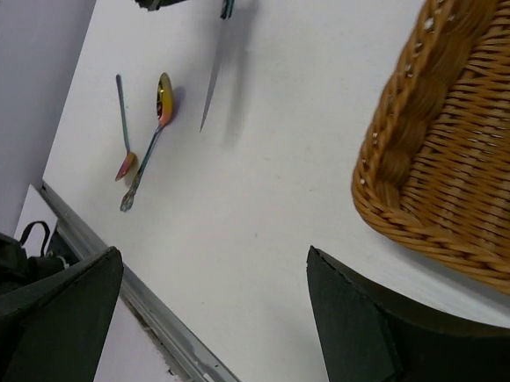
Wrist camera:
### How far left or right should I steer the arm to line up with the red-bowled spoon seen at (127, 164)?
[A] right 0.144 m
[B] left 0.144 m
B

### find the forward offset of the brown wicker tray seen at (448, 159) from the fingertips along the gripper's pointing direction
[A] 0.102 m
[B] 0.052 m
A

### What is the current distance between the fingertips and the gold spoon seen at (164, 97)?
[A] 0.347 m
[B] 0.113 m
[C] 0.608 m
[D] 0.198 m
A

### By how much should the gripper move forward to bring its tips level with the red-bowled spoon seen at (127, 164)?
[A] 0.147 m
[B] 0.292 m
B

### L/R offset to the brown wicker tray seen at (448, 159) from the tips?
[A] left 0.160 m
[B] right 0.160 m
B

